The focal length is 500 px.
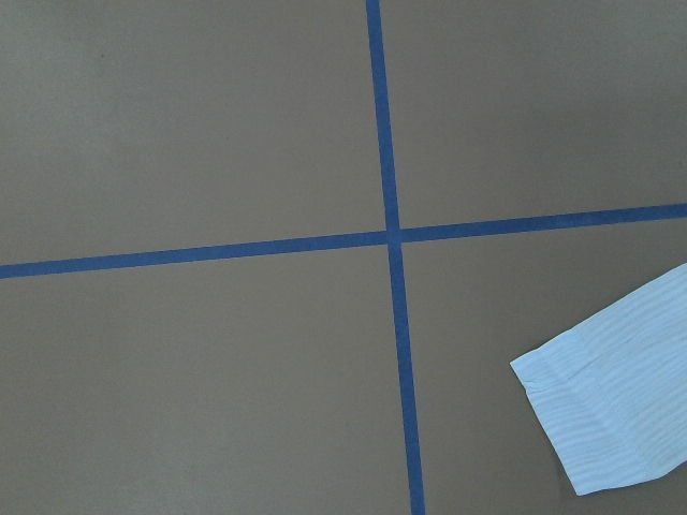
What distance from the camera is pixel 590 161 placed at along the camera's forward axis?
351 mm

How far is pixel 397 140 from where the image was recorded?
0.362 meters

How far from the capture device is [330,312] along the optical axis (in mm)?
362

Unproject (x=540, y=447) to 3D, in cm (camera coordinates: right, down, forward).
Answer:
(13.7, 13.1, 34.9)

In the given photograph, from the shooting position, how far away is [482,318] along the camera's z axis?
35.4 centimetres

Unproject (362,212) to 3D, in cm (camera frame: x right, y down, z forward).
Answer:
(1.3, -3.4, 36.2)

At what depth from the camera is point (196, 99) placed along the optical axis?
37.3 centimetres

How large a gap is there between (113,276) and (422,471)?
268 mm

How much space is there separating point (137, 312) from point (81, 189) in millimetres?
104

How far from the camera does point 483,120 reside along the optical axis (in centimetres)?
35.7

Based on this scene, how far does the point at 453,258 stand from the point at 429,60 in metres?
0.144

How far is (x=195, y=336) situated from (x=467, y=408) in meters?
0.203

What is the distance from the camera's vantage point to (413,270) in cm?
35.8

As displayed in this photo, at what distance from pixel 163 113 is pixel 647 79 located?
35.0 cm

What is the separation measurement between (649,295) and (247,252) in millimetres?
285

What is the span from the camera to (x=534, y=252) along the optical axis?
352 mm

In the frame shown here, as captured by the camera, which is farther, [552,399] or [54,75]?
[54,75]

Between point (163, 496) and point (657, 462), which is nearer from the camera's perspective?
point (657, 462)

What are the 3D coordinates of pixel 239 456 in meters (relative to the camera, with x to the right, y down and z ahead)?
(-0.076, 0.143, 0.364)

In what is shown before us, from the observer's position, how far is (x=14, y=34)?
38.6 cm
